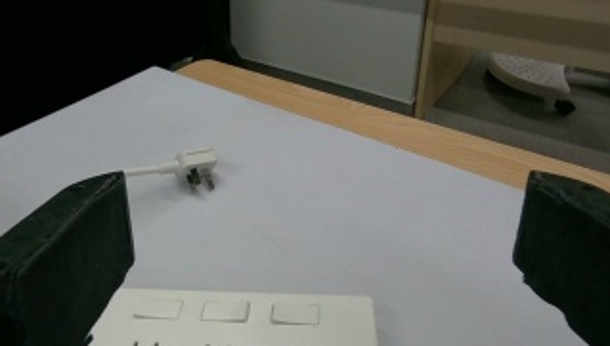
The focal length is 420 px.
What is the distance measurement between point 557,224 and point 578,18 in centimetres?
140.7

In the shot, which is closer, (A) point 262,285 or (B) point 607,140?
(A) point 262,285

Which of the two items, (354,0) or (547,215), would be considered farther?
(354,0)

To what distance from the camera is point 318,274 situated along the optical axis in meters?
0.31

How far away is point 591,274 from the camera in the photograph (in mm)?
77

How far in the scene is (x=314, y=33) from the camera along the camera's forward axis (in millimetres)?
1646

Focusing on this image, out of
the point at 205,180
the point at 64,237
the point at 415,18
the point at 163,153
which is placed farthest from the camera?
the point at 415,18

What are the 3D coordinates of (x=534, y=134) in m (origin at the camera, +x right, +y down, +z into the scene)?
(0.824, -0.139, 1.525)

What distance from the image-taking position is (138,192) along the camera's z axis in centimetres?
39.3

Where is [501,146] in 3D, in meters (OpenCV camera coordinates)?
(0.217, -0.030, 0.467)

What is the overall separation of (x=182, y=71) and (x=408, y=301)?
0.51m

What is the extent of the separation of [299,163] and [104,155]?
21.4cm

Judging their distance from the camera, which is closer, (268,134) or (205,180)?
(205,180)

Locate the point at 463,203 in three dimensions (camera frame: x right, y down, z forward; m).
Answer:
(0.137, 0.026, 0.367)

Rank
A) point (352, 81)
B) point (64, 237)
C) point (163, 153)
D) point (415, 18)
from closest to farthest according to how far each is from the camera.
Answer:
point (64, 237)
point (163, 153)
point (415, 18)
point (352, 81)

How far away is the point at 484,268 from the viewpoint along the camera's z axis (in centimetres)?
31.2

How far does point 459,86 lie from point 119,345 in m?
1.83

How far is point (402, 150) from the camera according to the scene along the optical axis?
0.43 metres

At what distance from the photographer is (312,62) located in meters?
1.72

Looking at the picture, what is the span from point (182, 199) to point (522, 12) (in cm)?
127.8

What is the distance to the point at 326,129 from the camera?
0.47 metres

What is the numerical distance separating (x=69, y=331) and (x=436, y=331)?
9.91 inches

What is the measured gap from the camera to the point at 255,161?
425 mm
